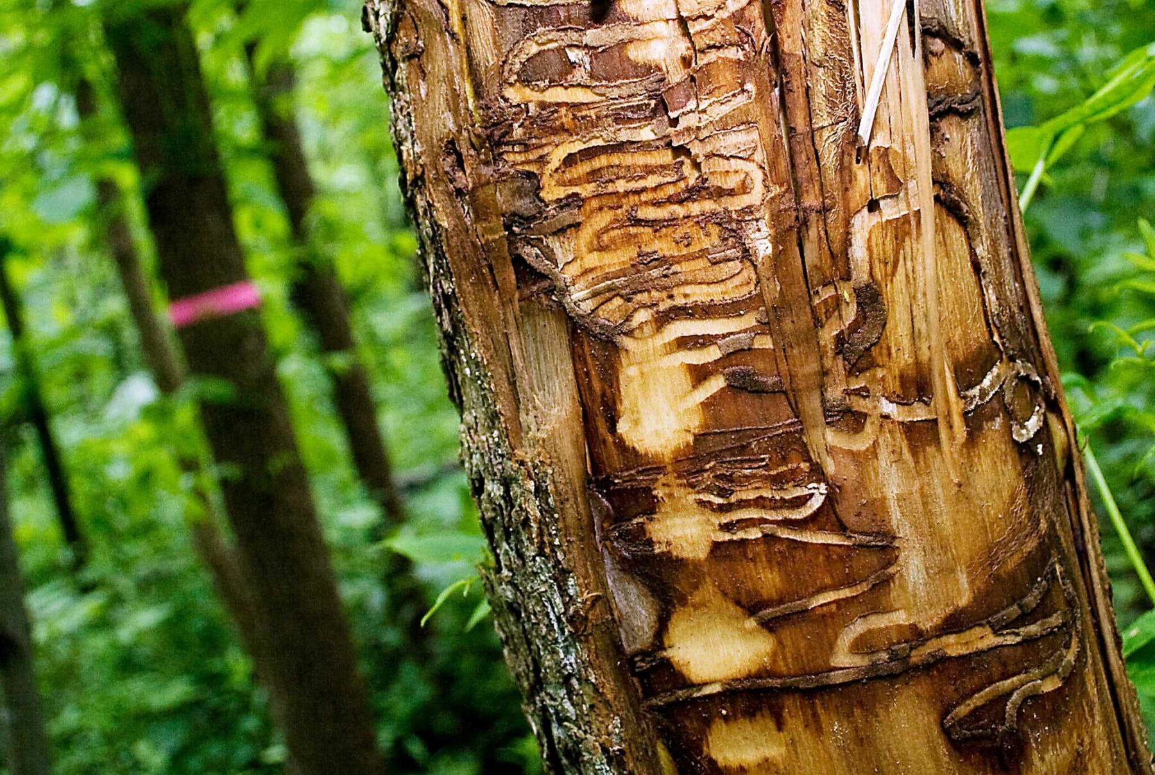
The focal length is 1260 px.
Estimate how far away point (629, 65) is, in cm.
99.7
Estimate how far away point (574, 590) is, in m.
1.04
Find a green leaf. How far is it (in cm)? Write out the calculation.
Location: (439, 548)
Endpoints: (385, 544), (484, 549)
Size in pixels = sqrt((484 - 385)^2 + (549 - 544)^2) = 99 px
True size ≈ 9.6 cm
Distance = focal length * true size / size in pixels = 1260 * 9.6 / 99 = 122.2 cm
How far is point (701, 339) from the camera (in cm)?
101.0
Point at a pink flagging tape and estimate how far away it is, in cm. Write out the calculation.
Location: (215, 303)
Endpoints: (169, 315), (260, 291)
Size in pixels = sqrt((260 - 169)^2 + (315 - 291)^2) = 94 px
True size ≈ 15.9 cm
Distance = focal length * true size / size in pixels = 1260 * 15.9 / 94 = 213.1 cm
